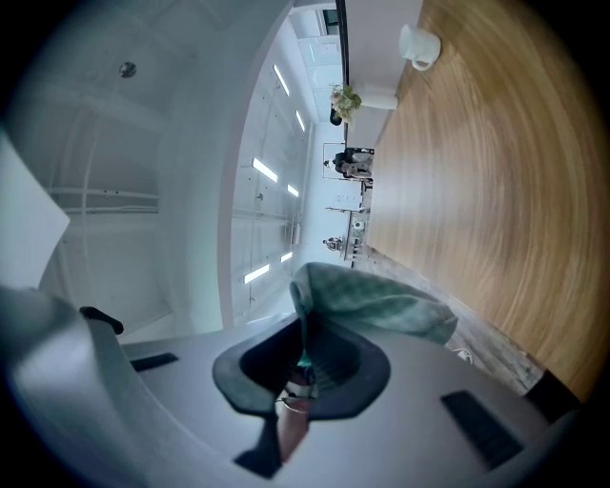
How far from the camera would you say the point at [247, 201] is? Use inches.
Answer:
144.9 in
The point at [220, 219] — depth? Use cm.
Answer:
136.0 cm
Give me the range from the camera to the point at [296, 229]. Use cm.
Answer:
565.5 cm
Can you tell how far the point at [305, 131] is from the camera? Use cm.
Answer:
504.0 cm
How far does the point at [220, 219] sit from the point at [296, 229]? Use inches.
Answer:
170.8 in
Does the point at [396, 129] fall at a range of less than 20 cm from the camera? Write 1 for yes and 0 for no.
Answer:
0
